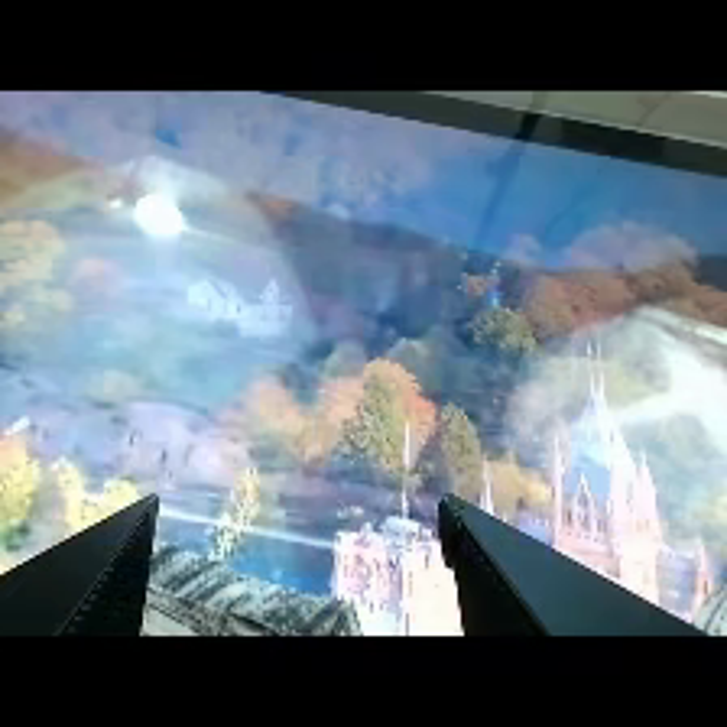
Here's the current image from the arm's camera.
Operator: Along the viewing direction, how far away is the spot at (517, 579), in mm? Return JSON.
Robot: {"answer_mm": 121}
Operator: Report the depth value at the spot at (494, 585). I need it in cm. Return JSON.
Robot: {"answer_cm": 12.7}
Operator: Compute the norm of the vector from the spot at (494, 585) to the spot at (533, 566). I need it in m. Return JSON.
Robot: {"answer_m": 0.008}
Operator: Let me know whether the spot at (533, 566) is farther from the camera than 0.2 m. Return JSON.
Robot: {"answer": false}
